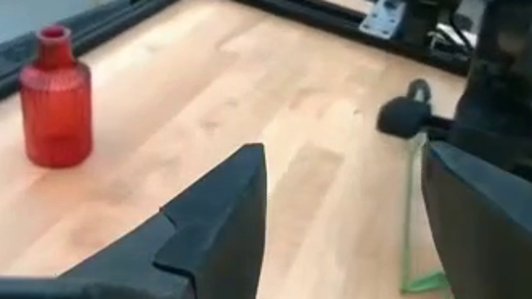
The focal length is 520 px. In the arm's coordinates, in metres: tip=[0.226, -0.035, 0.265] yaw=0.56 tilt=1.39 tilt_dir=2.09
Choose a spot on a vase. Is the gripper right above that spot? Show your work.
Vase: pixel (53, 76)
Going straight down, the gripper lands: below the image
Gap right in the image ~ -0.178 m
Gap up in the image ~ 0.296 m
Image right, in the arm's axes = (cos(yaw), sin(yaw)) = (cos(0.56), sin(0.56)) = (0.847, 0.531)
Image up, in the arm's axes = (-sin(yaw), cos(yaw)) = (-0.531, 0.847)
Move = gap right * image right + gap up * image up = -0.178 * (0.847, 0.531) + 0.296 * (-0.531, 0.847) = (-0.308, 0.156) m
Target = tip + move = (0.226, -0.035) + (-0.308, 0.156) = (-0.082, 0.121) m
Distance to move = sqrt((-0.308)**2 + 0.156**2) = 0.345 m
Lined up (within 0.02 m)? 0.345 >= 0.02, so no
